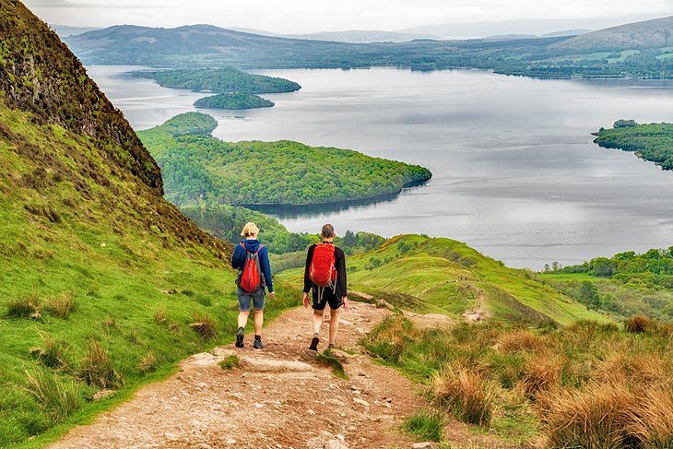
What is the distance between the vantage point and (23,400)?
7.88 m

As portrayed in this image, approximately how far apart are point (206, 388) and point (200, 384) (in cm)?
20

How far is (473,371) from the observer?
1133 cm

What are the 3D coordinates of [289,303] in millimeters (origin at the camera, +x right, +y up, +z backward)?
(-1317, -2200, -18578)

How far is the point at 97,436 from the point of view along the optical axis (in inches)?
291

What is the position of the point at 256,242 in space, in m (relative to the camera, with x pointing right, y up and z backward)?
(-1.45, -0.32, -12.17)

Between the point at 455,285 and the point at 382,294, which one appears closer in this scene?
the point at 382,294

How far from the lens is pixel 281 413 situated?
29.7 feet

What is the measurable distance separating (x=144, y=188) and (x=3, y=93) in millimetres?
5931

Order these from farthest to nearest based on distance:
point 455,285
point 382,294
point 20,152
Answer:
point 455,285, point 382,294, point 20,152

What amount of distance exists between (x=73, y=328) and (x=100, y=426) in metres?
3.41

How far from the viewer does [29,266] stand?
12938 millimetres

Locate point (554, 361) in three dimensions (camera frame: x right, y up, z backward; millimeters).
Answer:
(3671, -2313, -11273)

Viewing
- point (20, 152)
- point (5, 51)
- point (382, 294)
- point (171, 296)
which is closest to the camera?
point (171, 296)

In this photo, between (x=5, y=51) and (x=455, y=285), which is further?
(x=455, y=285)

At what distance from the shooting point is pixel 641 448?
7.45 metres

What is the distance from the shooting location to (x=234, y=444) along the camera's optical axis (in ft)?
25.2

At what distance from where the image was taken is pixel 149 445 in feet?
23.9

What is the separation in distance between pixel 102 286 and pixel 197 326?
2.40 metres

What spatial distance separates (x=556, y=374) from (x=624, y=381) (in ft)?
4.43

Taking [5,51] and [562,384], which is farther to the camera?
[5,51]

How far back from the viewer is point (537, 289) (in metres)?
70.5

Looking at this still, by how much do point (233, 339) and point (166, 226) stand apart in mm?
10623
